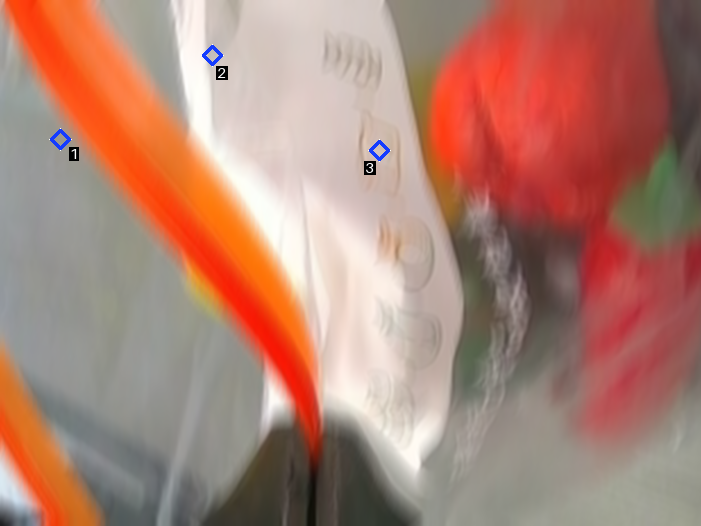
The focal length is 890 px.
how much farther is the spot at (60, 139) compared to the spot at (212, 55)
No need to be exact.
0.49m
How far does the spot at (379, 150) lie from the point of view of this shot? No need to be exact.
0.18m
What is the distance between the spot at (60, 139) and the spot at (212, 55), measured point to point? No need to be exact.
0.52m
